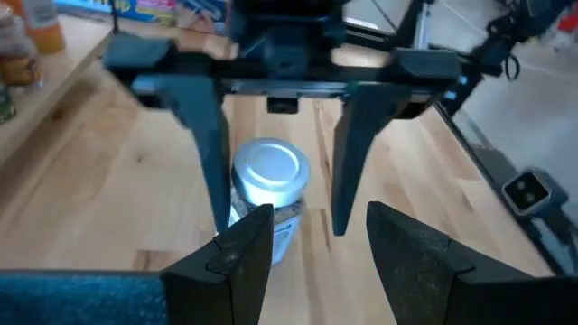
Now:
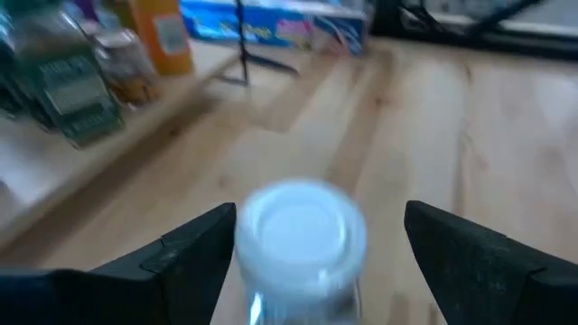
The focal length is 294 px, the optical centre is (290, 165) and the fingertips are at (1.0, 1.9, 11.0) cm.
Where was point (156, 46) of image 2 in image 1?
[25, 19]
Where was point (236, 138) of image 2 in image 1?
[134, 117]
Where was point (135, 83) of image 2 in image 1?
[18, 64]
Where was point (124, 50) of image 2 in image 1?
[4, 27]
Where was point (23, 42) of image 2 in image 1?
out of view
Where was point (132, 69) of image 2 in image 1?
[15, 48]
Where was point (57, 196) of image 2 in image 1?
out of view
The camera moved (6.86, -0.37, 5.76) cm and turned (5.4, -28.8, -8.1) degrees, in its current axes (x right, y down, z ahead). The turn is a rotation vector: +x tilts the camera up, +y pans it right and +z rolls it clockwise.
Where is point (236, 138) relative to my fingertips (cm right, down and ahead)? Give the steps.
In image 1: (134, 117)
Lens distortion: small
Without the rotation = (134, 117) rotated by (-5.4, 28.8, 8.1) degrees = (300, 140)
Shift in x = 300 - 236 = 64 px
Pixels from centre = 300 - 290 = 10 px
Depth = (focal length * move right - pixels from centre * move ahead) / shift = (294 * 6.86 - 10 * 5.76) / 64 = (2016.84 - 57.6) / 64 = 1959.24 / 64 = 30.6 cm
Right of the camera = (x - centre x) * depth / focal length = (236 - 290) * 30.6 / 294 = -5.6 cm
Down from the camera = (y - centre y) * depth / focal length = (138 - 165) * 30.6 / 294 = -2.8 cm
Offset = (right, down, depth) - fingertips = (-5.6, -2.8, 30.6) - (1.0, 1.9, 11.0) = (-6.6, -4.7, 19.6) cm
Is that point where the fingertips would close? no
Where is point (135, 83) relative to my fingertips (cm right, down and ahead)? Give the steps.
In image 1: (18, 64)
Lens distortion: small
Without the rotation = (18, 64) rotated by (-5.4, 28.8, 8.1) degrees = (230, 95)
Shift in x = 230 - 135 = 95 px
Pixels from centre = 230 - 290 = -60 px
Depth = (focal length * move right - pixels from centre * move ahead) / shift = (294 * 6.86 - (-60) * 5.76) / 95 = (2016.84 - (-345.6)) / 95 = 2362.44 / 95 = 24.9 cm
Right of the camera ≈ -13.3 cm
Down from the camera ≈ -7.0 cm
Offset = (right, down, depth) - fingertips = (-13.3, -7.0, 24.9) - (1.0, 1.9, 11.0) = (-14.3, -8.9, 13.9) cm
Is that point where the fingertips would close? no
